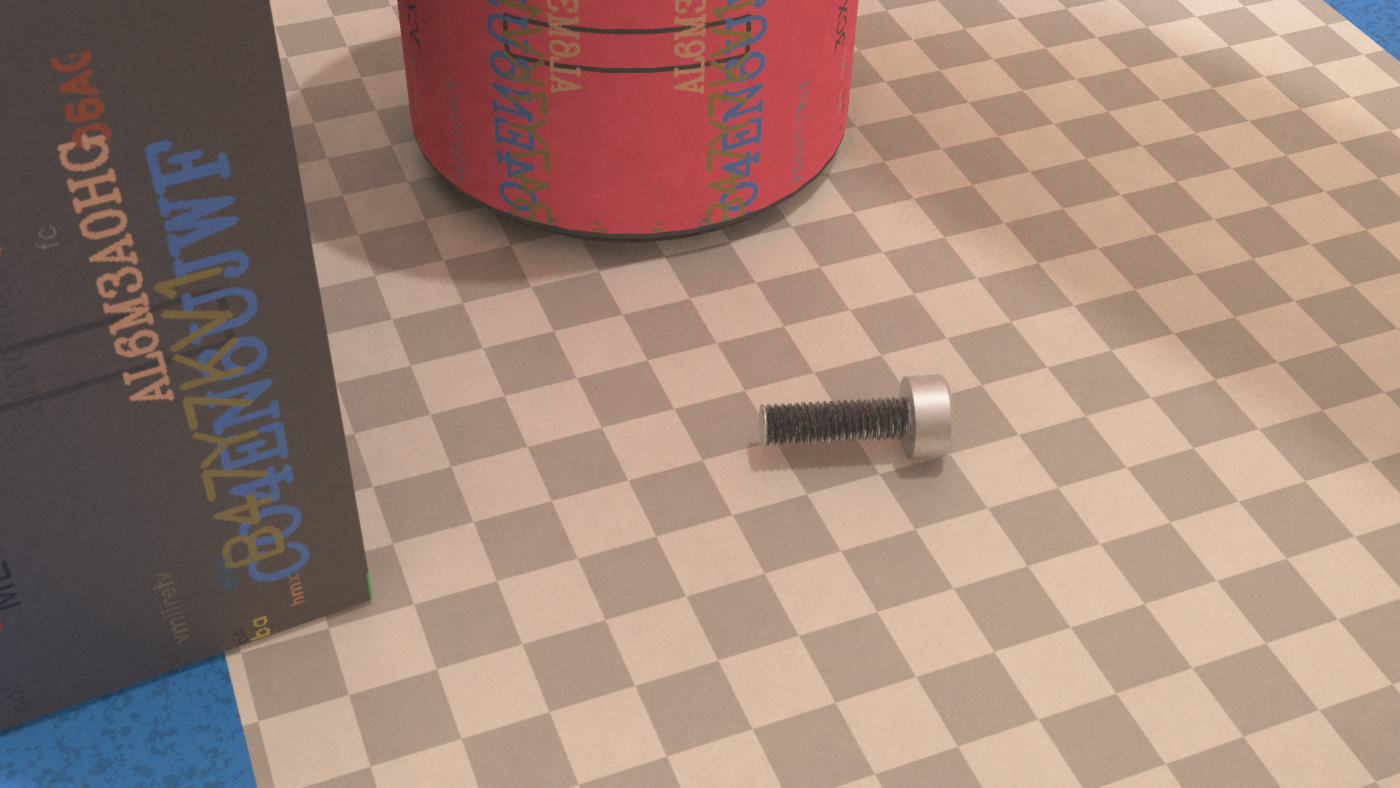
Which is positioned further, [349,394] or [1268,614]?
[349,394]

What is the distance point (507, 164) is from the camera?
26.0cm

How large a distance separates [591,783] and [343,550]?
4.1cm

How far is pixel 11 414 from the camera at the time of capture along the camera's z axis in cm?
17.3

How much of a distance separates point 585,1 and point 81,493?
9.8 centimetres

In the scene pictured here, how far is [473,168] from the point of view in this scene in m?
0.266

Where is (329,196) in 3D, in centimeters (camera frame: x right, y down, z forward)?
(-6.0, -3.2, 27.7)

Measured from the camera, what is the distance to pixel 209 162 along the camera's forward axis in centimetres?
16.5

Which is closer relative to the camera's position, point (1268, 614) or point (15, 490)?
point (15, 490)

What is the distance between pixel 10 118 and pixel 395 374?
0.099 meters

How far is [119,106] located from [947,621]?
117mm

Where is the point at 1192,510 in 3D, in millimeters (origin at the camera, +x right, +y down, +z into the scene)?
(67, 16, 231)

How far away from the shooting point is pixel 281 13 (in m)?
0.318

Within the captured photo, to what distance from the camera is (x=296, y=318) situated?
0.182m

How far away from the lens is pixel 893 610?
0.217 m

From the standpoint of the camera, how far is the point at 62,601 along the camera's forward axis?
0.192m

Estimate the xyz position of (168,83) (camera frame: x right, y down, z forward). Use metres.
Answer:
(-0.049, -0.029, 0.158)

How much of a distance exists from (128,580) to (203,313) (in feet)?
0.123

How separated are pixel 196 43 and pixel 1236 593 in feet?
0.472

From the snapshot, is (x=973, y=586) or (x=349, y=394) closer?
(x=973, y=586)

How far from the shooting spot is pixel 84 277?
16.7cm

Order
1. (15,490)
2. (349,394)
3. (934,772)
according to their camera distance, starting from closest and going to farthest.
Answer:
(15,490) < (934,772) < (349,394)

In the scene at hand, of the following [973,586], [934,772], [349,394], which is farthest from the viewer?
[349,394]
